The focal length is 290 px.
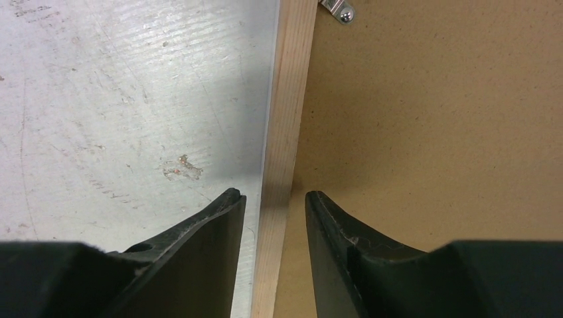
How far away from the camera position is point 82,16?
124 millimetres

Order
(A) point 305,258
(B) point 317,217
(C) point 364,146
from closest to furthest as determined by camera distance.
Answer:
(B) point 317,217, (C) point 364,146, (A) point 305,258

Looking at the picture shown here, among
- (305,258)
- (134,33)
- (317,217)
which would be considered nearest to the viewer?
(317,217)

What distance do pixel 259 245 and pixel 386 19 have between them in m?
0.138

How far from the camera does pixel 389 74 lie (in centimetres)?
14.2

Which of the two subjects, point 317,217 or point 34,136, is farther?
point 34,136

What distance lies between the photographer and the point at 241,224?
141mm

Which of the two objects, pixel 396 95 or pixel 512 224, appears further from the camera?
pixel 512 224

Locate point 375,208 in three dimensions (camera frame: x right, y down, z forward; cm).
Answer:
(5.9, 3.1, 17.7)

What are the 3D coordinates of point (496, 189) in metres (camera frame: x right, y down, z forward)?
(0.136, 0.020, 0.178)

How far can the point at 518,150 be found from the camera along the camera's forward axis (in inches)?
6.57

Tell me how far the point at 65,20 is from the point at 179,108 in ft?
0.194

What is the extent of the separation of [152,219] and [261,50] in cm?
11.6

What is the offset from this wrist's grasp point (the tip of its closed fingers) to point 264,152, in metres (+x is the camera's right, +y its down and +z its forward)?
(-0.005, -0.022, 0.009)

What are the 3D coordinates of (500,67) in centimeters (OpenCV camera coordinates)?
(11.2, -4.6, 14.4)

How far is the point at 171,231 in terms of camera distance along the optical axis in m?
0.088

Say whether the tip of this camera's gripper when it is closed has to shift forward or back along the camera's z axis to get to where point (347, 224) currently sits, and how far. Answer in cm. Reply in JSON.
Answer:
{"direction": "back", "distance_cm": 5.6}

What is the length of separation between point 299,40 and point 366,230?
84 mm

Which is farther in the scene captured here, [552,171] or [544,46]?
[552,171]

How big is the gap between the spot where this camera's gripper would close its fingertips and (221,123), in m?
0.045

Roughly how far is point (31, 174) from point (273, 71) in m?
0.141

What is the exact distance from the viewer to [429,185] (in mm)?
173

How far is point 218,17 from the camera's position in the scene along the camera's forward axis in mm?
128

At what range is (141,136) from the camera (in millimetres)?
149

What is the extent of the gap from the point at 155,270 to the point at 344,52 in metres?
0.124

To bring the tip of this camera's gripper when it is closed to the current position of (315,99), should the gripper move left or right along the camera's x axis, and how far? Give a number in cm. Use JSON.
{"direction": "right", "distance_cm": 2.1}

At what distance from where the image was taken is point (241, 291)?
20.3 cm
